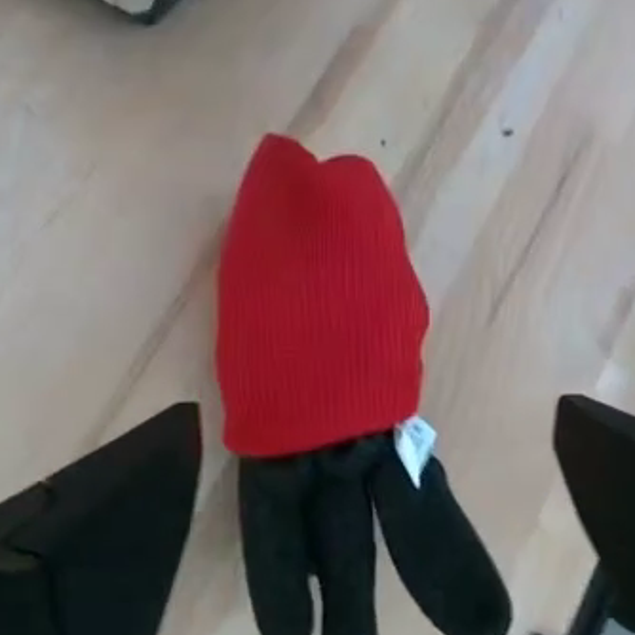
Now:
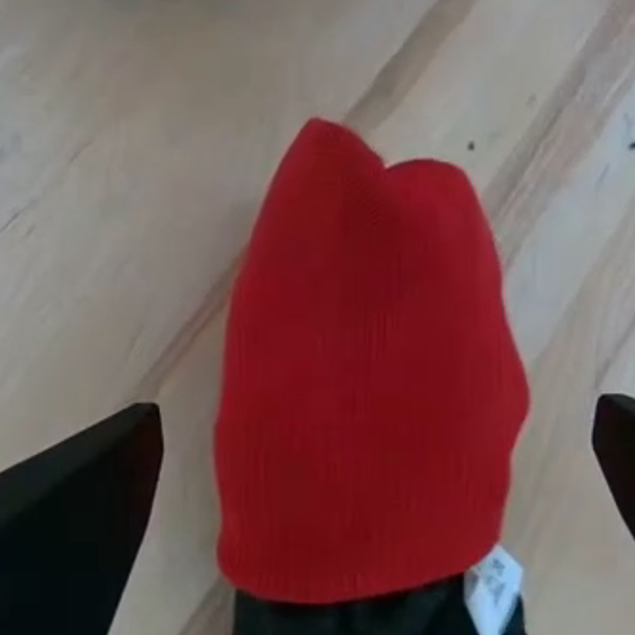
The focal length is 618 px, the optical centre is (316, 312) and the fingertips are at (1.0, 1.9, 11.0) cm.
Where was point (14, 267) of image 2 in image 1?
[56, 251]
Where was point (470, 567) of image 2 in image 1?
[397, 424]
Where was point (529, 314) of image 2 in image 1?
[436, 264]
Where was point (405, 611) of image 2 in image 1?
[355, 454]
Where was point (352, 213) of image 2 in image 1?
[297, 194]
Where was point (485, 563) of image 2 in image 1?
[408, 425]
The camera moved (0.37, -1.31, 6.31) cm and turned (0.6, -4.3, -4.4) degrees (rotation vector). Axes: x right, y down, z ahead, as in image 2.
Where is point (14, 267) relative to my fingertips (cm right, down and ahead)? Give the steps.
Same point in image 1: (56, 251)
Lens distortion: small
Corrected for the turn = (56, 251) rotated by (-0.6, 4.3, 4.4) degrees = (114, 242)
Shift in x = 114 - 14 = 100 px
Pixels from centre = 114 - 316 = -202 px
Depth = (focal length * move right - pixels from centre * move ahead) / shift = (618 * 0.37 - (-202) * 6.31) / 100 = (228.66 - (-1274.62)) / 100 = 1503.28 / 100 = 15.0 cm
Right of the camera = (x - centre x) * depth / focal length = (14 - 316) * 15.0 / 618 = -7.3 cm
Down from the camera = (y - centre y) * depth / focal length = (267 - 312) * 15.0 / 618 = -1.1 cm
Offset = (right, down, depth) - fingertips = (-7.3, -1.1, 15.0) - (1.0, 1.9, 11.0) = (-8.3, -3.0, 4.0) cm
Would the fingertips close on that exact spot? no
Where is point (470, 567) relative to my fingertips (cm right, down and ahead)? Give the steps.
Same point in image 1: (397, 424)
Lens distortion: small
Corrected for the turn = (397, 424) rotated by (-0.6, 4.3, 4.4) degrees = (436, 440)
Shift in y = 440 - 567 = -127 px
Pixels from centre = 440 - 312 = 128 px
Depth = (focal length * move down - pixels from centre * move ahead) / shift = (618 * (-1.31) - 128 * 6.31) / (-127) = (-809.58 - 807.68) / (-127) = -1617.26 / (-127) = 12.7 cm
Right of the camera = (x - centre x) * depth / focal length = (470 - 316) * 12.7 / 618 = 3.2 cm
Down from the camera = (y - centre y) * depth / focal length = (567 - 312) * 12.7 / 618 = 5.2 cm
Offset = (right, down, depth) - fingertips = (3.2, 5.2, 12.7) - (1.0, 1.9, 11.0) = (2.2, 3.3, 1.7) cm
Would the fingertips close on that exact spot? no
